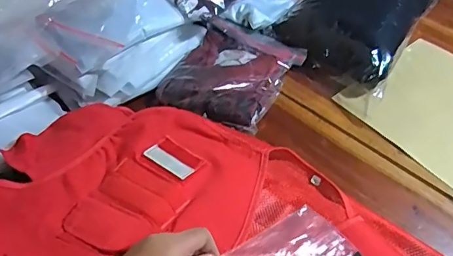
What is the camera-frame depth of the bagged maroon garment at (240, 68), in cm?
73.9
